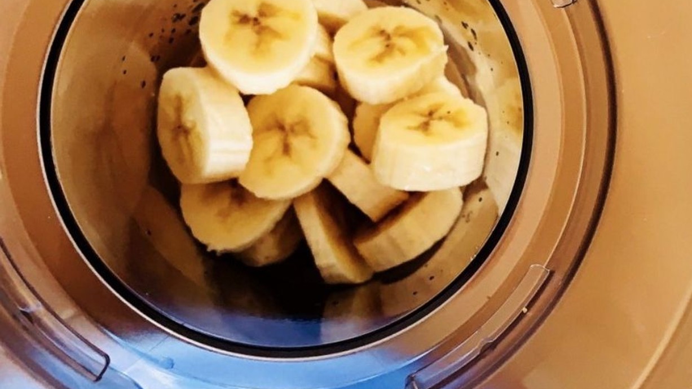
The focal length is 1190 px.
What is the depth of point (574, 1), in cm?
26.3
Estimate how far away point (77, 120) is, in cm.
27.6
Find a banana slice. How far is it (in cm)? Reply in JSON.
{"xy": [202, 126], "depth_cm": 28.6}
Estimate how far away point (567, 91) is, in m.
0.263
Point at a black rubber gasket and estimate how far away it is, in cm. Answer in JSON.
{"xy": [138, 298], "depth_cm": 27.0}
